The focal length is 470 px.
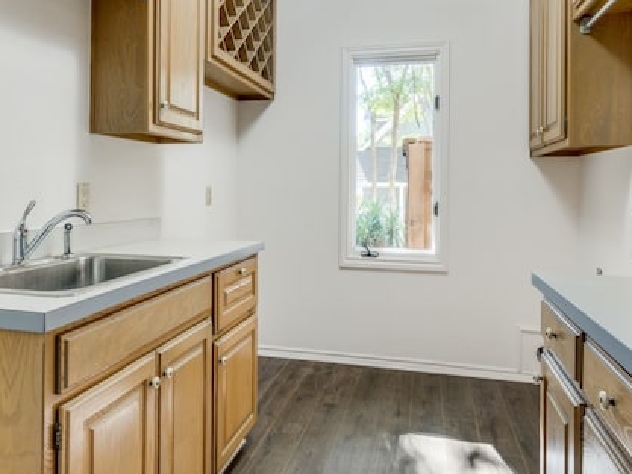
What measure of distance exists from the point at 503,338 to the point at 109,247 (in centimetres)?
228

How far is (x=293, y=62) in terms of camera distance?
10.0ft

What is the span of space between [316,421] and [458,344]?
1.08 metres

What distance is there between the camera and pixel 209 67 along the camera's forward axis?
7.39 ft

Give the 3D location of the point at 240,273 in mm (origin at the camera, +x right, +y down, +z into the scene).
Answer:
(-304, 140, 1926)

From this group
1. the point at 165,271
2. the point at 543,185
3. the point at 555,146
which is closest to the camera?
the point at 165,271

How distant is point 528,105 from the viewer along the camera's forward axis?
273cm

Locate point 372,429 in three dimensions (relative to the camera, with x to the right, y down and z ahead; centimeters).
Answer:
(27, 91, 233)

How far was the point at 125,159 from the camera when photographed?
2.03m

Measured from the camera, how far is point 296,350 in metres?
3.23

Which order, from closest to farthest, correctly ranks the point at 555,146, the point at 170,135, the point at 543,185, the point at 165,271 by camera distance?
the point at 165,271 < the point at 170,135 < the point at 555,146 < the point at 543,185

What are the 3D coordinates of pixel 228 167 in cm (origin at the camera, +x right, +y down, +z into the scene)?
(-58, -47, 306)

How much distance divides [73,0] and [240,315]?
1.35 meters

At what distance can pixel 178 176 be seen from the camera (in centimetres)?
245

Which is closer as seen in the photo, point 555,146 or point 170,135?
point 170,135

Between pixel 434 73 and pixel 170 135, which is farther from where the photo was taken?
pixel 434 73

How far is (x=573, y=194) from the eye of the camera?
8.97 feet

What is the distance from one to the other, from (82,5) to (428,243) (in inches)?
89.9

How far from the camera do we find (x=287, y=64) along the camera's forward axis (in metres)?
3.07

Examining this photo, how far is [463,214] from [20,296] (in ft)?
7.95

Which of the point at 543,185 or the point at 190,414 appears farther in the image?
the point at 543,185

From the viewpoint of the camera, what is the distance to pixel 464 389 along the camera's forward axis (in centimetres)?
277

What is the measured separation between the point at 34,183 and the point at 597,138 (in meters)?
2.22
